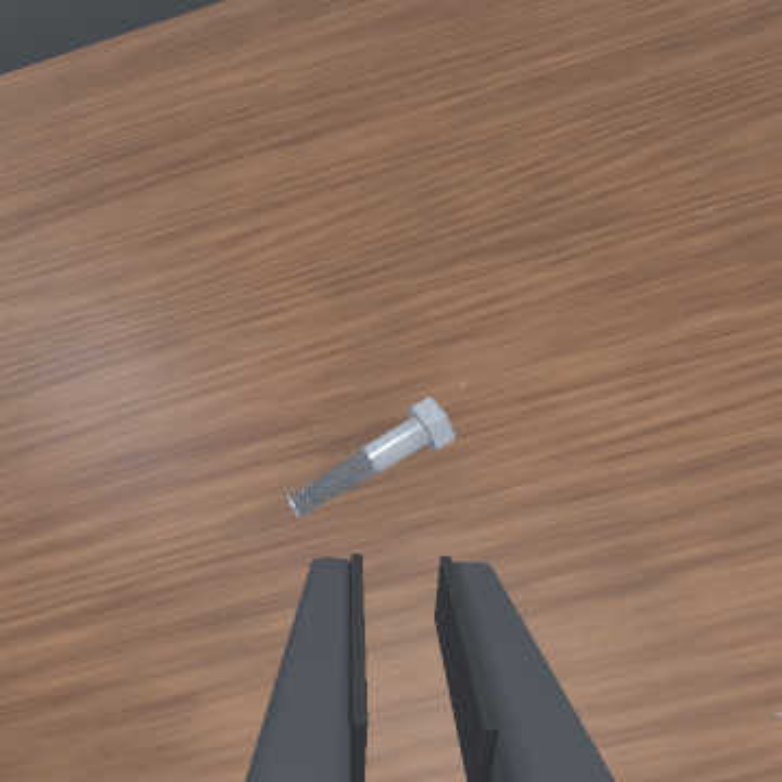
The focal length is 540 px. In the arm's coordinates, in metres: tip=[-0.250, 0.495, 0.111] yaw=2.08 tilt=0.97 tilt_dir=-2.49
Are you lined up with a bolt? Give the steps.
Bolt: at (379, 455)
Where the gripper would land if lowered vertically: (415, 628)
Offset right in the picture ~ -0.006 m
Offset up in the picture ~ 0.039 m
Picture right, in the arm's axes = (cos(yaw), sin(yaw)) = (cos(2.08), sin(2.08)) = (-0.487, 0.873)
Picture up, in the arm's axes = (-sin(yaw), cos(yaw)) = (-0.873, -0.487)
Move = offset right * picture right + offset up * picture up = -0.006 * (-0.487, 0.873) + 0.039 * (-0.873, -0.487) = (-0.031, -0.024) m
Goal = tip + move = (-0.250, 0.495) + (-0.031, -0.024) = (-0.281, 0.471) m
Length of the move = sqrt((-0.031)**2 + (-0.024)**2) = 0.039 m
Lined up (within 0.02 m)? 0.039 >= 0.02, so no
